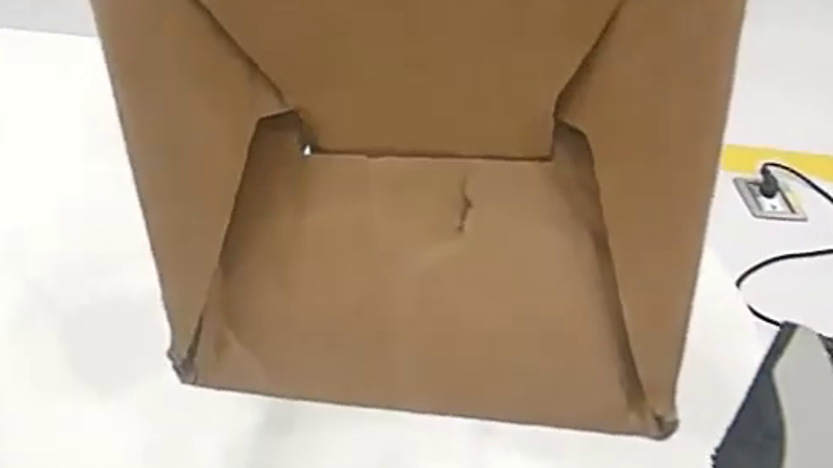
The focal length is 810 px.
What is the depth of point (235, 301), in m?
0.125
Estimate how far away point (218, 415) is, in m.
0.345
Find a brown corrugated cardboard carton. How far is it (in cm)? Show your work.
Position in the image: (424, 35)
Endpoints: (105, 43), (725, 108)
Apparent span = sqrt((725 - 105)**2 + (108 - 43)**2) = 623 px
Actual span ~ 7.5 cm
Distance = focal length * actual span / apparent span = 810 * 7.5 / 623 = 9.8 cm
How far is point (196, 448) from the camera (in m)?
0.333
